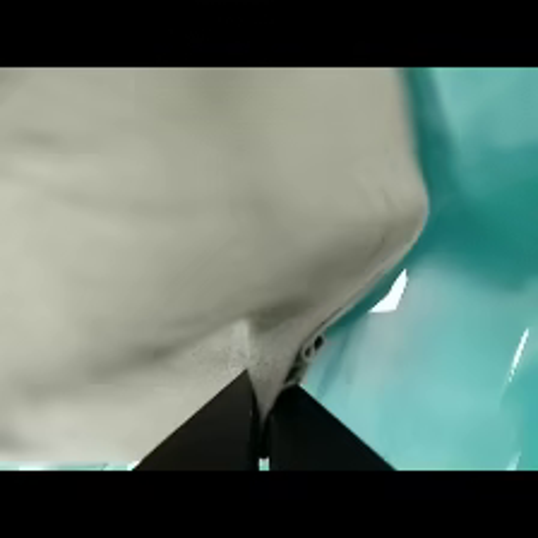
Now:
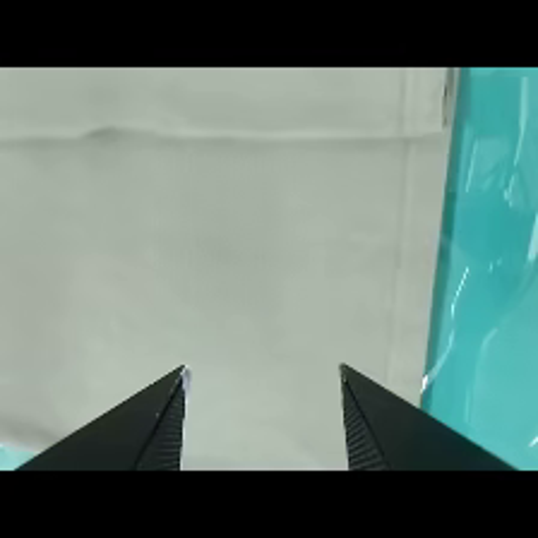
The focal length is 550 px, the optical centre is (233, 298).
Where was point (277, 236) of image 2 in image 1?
[209, 145]
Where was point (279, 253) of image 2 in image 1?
[219, 167]
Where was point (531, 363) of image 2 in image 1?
out of view
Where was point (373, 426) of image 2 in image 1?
on the gripper
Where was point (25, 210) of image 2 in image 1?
out of view
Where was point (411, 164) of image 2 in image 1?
out of view
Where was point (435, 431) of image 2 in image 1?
on the gripper
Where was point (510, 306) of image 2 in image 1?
out of view
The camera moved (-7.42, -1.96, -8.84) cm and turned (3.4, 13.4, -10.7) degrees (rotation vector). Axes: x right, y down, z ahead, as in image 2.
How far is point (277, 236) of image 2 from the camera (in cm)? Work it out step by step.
Same point in image 1: (209, 145)
Lens distortion: small
Corrected for the turn = (209, 145) rotated by (-3.4, -13.4, 10.7) degrees = (105, 161)
Parallax in x = 105 − 277 = -172 px
Pixels from centre = 105 − 233 = -128 px
Depth = (focal length × move right − pixels from centre × move ahead) / parallax = (550 × (-7.42) − (-128) × (-8.84)) / (-172) = (-4081 − 1131.52) / (-172) = -5212.52 / (-172) = 30.3 cm
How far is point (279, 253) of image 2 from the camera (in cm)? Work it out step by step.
Same point in image 1: (219, 167)
Lens distortion: small
Corrected for the turn = (219, 167) rotated by (-3.4, -13.4, 10.7) degrees = (111, 185)
Parallax in x = 111 − 279 = -168 px
Pixels from centre = 111 − 233 = -122 px
Depth = (focal length × move right − pixels from centre × move ahead) / parallax = (550 × (-7.42) − (-122) × (-8.84)) / (-168) = (-4081 − 1078.48) / (-168) = -5159.48 / (-168) = 30.7 cm
